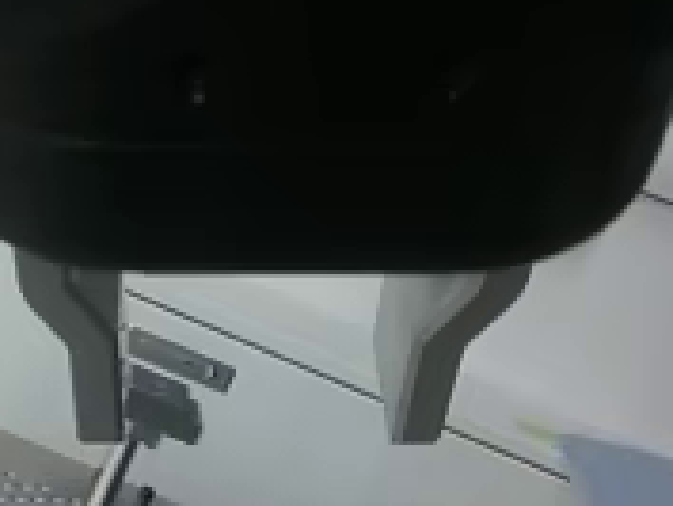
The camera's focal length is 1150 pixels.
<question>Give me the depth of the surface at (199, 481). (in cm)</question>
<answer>116.5 cm, roughly.</answer>
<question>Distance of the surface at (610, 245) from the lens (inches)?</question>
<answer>Close to 56.1 in.</answer>
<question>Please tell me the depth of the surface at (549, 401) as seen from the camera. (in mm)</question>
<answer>Somewhere near 1447 mm.</answer>
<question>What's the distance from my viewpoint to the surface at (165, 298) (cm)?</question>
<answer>Looks like 115.6 cm.</answer>
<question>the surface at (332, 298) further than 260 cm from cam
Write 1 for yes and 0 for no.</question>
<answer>0</answer>
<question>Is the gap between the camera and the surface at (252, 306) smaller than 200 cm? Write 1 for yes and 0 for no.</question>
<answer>1</answer>
